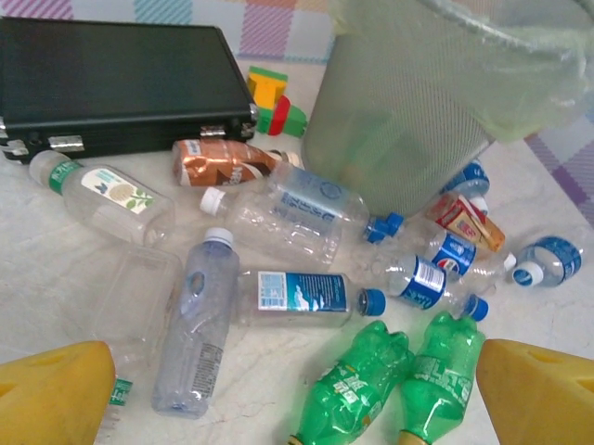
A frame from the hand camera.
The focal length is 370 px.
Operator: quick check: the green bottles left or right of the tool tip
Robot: right
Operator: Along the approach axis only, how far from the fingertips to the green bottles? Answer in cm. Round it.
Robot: 16 centimeters
